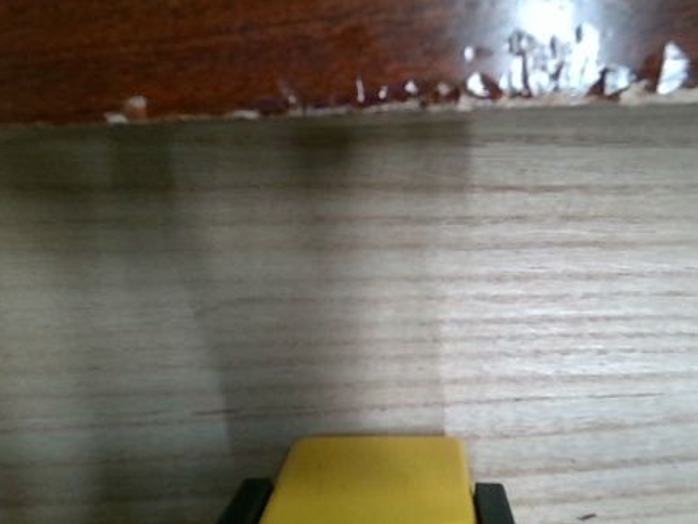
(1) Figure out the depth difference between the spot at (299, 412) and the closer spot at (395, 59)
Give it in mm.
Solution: About 97 millimetres
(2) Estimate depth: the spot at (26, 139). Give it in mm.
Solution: About 177 millimetres
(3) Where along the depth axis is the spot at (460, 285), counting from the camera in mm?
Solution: About 177 millimetres
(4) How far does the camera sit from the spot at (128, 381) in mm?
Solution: About 185 millimetres
